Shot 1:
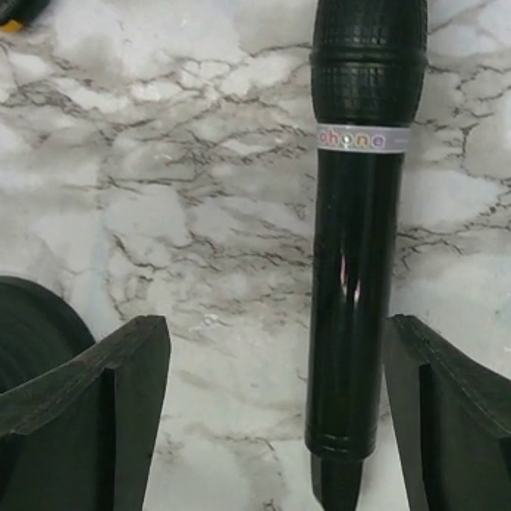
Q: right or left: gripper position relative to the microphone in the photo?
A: left
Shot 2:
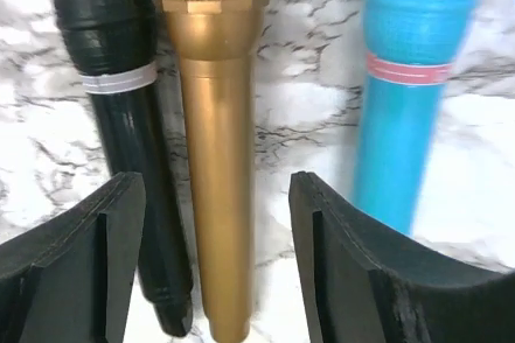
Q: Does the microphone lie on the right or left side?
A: left
